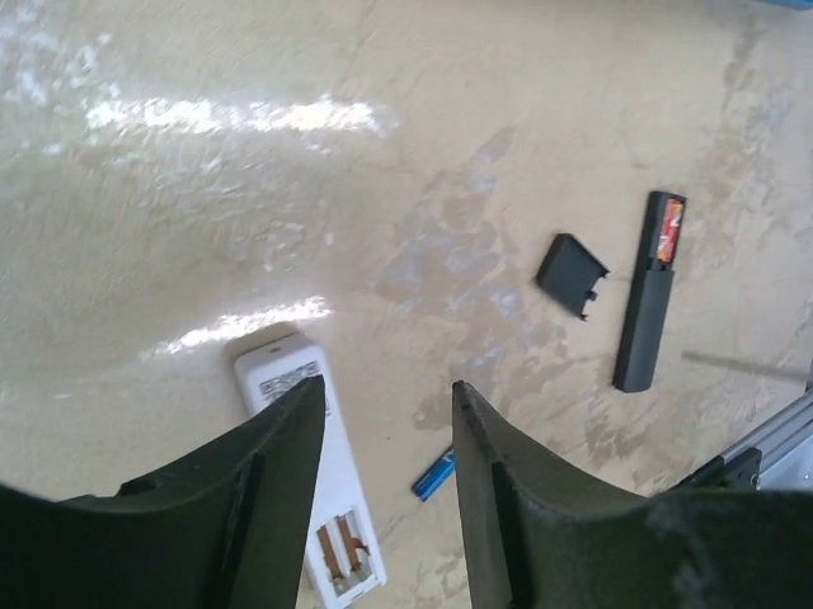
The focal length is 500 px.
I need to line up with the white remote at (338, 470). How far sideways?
left: 27 mm
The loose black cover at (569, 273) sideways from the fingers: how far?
right: 108 mm
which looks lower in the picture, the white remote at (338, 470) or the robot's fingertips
the white remote at (338, 470)
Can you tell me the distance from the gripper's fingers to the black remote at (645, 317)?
282 mm
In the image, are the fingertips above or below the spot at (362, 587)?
above
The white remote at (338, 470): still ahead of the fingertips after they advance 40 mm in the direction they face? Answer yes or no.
no
